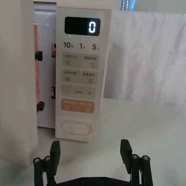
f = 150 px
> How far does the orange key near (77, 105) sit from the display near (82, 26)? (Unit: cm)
The 3D distance between the display near (82, 26) and the orange key near (77, 105) comes to 12.9cm.
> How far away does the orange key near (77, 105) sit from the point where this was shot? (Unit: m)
The camera is separated from the orange key near (77, 105) by 0.269m.
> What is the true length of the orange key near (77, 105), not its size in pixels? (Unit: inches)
The longest visible dimension of the orange key near (77, 105) is 2.3in.
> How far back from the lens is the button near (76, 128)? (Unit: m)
Measured from the camera, the button near (76, 128) is 0.286m away.
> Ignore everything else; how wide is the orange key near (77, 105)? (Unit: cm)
The real-world width of the orange key near (77, 105) is close to 2.3cm.
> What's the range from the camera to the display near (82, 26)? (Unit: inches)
Relative to the camera, the display near (82, 26) sits at a depth of 8.8in.
